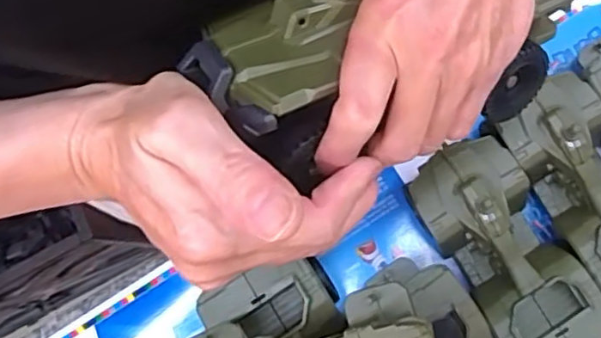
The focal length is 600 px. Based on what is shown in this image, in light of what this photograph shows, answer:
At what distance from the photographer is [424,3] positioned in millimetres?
217

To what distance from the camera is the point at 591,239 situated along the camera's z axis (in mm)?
403

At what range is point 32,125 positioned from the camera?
254 mm

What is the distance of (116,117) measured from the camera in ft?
0.804

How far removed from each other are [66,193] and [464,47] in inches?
6.78

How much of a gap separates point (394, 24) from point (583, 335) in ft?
0.946

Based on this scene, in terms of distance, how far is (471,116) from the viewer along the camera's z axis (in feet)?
0.840

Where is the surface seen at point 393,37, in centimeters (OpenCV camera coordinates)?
(3.5, -4.9, 21.6)

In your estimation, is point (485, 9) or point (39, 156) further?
point (39, 156)

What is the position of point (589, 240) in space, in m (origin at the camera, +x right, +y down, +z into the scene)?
(0.203, 0.051, 0.403)

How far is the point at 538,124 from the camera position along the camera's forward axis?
41.9 centimetres

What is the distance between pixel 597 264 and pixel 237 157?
306mm

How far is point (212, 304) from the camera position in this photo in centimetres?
43.7

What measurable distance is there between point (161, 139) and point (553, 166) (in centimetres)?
32.2

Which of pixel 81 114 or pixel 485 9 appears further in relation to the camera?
pixel 81 114

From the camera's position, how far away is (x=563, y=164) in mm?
421

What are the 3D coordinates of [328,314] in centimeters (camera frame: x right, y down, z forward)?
(2.3, 9.7, 43.1)

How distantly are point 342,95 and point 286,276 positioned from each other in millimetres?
240

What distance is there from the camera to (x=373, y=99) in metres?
0.210

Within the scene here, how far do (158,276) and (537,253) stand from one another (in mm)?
289
